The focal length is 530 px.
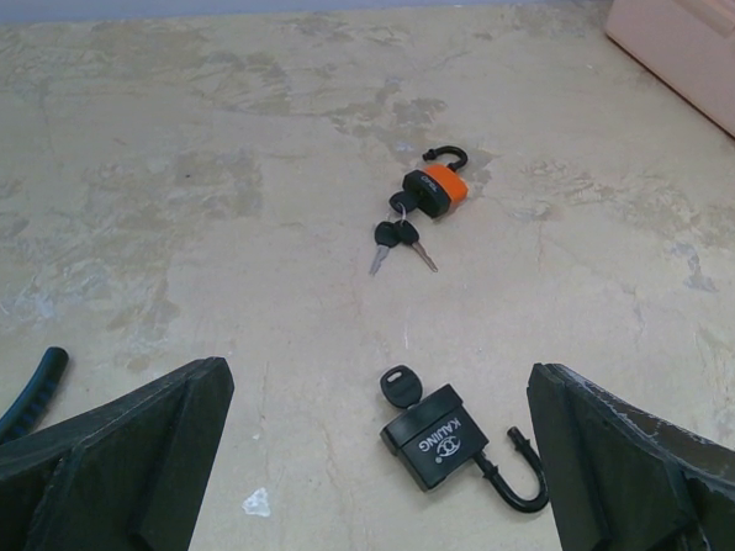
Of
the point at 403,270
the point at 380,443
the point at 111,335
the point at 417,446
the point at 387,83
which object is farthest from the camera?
the point at 387,83

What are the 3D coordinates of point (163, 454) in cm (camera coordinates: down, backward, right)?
(3.7, -11.1, -4.1)

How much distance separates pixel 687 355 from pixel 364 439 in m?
0.277

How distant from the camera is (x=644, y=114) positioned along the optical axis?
0.599 metres

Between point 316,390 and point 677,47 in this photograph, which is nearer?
point 316,390

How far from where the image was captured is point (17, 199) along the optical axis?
44.4 cm

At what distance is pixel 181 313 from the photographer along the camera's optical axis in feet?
1.310

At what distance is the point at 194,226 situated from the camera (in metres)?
0.445

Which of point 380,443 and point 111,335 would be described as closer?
point 380,443

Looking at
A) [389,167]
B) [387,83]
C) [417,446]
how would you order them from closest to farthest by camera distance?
[417,446], [389,167], [387,83]

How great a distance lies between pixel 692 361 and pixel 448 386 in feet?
0.727

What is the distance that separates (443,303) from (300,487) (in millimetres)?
176

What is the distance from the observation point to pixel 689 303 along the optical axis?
45.1 cm

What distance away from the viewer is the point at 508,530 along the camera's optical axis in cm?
33.4

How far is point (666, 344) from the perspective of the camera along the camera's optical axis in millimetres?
424

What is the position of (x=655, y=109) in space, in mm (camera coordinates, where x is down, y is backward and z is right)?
(-197, -605, 341)

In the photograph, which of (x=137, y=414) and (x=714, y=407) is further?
(x=714, y=407)

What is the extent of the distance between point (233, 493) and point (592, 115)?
527 mm

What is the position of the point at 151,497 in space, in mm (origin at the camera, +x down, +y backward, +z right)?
(43, -105, -42)

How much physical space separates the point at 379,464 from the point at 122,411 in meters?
0.272

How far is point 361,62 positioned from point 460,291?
307 millimetres

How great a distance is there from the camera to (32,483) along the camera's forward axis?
73 mm

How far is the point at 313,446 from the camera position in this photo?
35.4 cm
